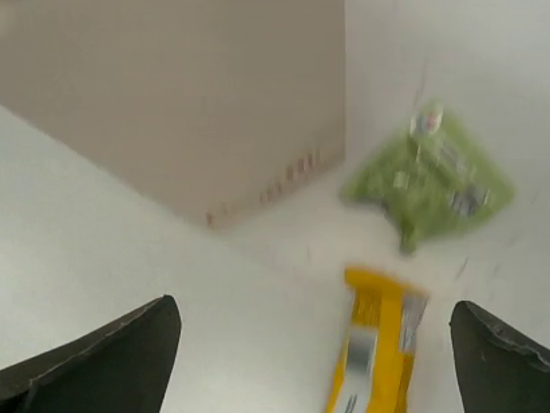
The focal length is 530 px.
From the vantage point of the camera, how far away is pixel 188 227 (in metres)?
0.401

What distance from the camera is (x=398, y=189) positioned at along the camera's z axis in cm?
36.6

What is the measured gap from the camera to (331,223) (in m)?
0.383

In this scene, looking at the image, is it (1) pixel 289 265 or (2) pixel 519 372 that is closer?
(2) pixel 519 372

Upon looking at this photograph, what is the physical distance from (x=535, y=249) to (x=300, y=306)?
0.175 metres

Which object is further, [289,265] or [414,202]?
[289,265]

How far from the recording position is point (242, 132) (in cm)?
25.0

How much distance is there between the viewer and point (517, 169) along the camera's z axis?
36.6cm

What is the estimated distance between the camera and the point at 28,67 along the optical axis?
0.486ft

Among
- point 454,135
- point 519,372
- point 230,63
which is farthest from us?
point 454,135

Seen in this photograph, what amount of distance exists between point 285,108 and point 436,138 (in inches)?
6.45

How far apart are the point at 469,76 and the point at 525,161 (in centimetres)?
7.5

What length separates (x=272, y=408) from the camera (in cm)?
36.9

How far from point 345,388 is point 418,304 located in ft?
0.250

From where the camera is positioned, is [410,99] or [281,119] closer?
[281,119]

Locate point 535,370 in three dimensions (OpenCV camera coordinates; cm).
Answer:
(4.5, 2.9, 8.5)

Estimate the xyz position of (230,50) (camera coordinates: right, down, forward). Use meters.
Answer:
(-0.015, -0.054, 0.189)

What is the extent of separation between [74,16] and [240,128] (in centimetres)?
10.9

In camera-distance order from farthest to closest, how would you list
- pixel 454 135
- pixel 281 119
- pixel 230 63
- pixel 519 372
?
pixel 454 135
pixel 281 119
pixel 230 63
pixel 519 372

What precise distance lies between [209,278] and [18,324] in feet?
0.495

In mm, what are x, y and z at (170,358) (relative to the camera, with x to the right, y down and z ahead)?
(-28, 41, 143)

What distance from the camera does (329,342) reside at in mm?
369

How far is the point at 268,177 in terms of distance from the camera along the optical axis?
32.4cm
